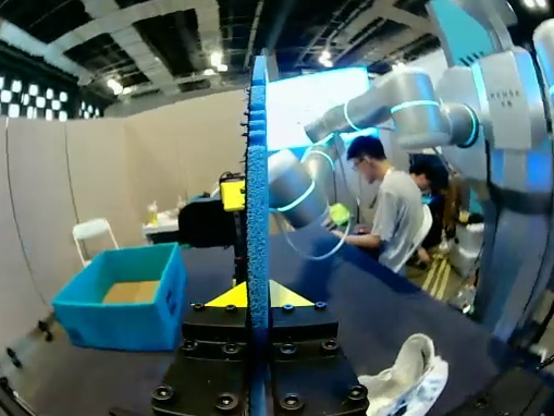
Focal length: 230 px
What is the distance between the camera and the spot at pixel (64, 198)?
Roughly 155.1 cm.

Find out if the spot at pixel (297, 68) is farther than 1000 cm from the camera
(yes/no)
no

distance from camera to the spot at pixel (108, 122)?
About 197.1 cm from the camera.

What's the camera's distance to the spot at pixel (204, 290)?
Roughly 67.3 cm.

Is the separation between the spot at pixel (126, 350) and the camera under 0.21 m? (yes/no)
no

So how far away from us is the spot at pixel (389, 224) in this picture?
About 103.3 cm.

